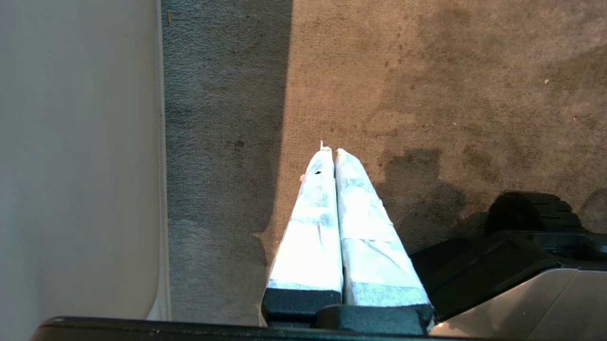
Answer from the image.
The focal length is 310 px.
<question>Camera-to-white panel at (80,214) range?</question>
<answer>The white panel at (80,214) is at a depth of 21.5 centimeters.</answer>
